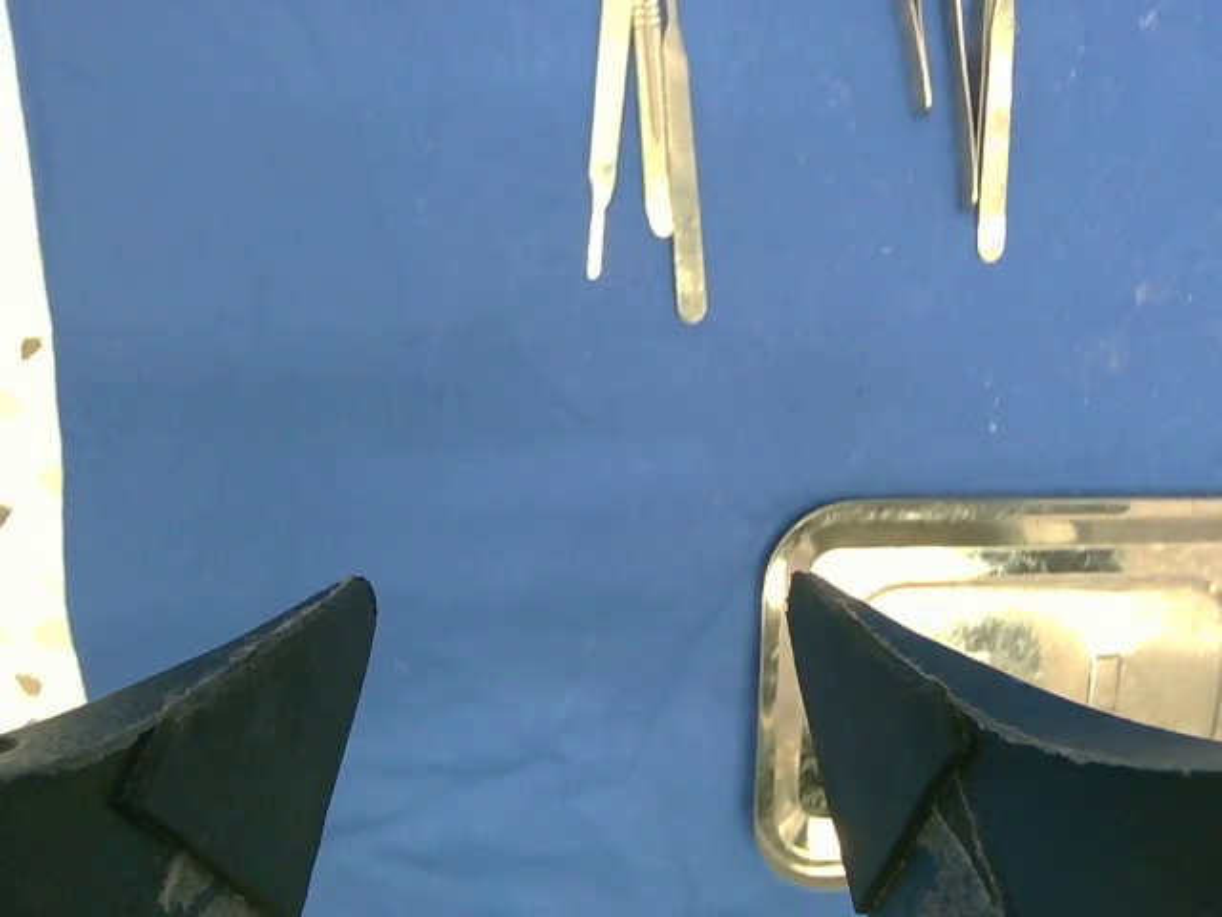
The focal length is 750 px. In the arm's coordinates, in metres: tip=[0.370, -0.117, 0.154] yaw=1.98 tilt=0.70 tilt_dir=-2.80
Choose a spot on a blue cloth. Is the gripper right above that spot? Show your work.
Blue cloth: at (346, 362)
Where the gripper would land: (576, 477)
Gap right in the image ≈ -0.084 m
Gap up in the image ≈ 0.043 m
Image right, in the arm's axes = (cos(yaw), sin(yaw)) = (cos(1.98), sin(1.98)) = (-0.398, 0.917)
Image up, in the arm's axes = (-sin(yaw), cos(yaw)) = (-0.917, -0.398)
Move = gap right × image right + gap up × image up = -0.084 × (-0.398, 0.917) + 0.043 × (-0.917, -0.398) = (-0.006, -0.094) m
Goal = tip + move = (0.370, -0.117) + (-0.006, -0.094) = (0.364, -0.211) m
Length of the move = √((-0.006)² + (-0.094)²) = 0.094 m
Lined up (within 0.02 m)? 0.094 ≥ 0.02, so no
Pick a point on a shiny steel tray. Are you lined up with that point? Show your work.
Shiny steel tray: at (1083, 597)
Where the gripper would land: (576, 477)
Gap right in the image ≈ 0.211 m
Gap up in the image ≈ -0.051 m
Image right, in the arm's axes = (cos(yaw), sin(yaw)) = (cos(1.98), sin(1.98)) = (-0.398, 0.917)
Image up, in the arm's axes = (-sin(yaw), cos(yaw)) = (-0.917, -0.398)
Move = gap right × image right + gap up × image up = 0.211 × (-0.398, 0.917) + (-0.051) × (-0.917, -0.398) = (-0.037, 0.214) m
Goal = tip + move = (0.370, -0.117) + (-0.037, 0.214) = (0.333, 0.097) m
Length of the move = √((-0.037)² + 0.214²) = 0.217 m
Lined up (within 0.02 m)? 0.217 ≥ 0.02, so no
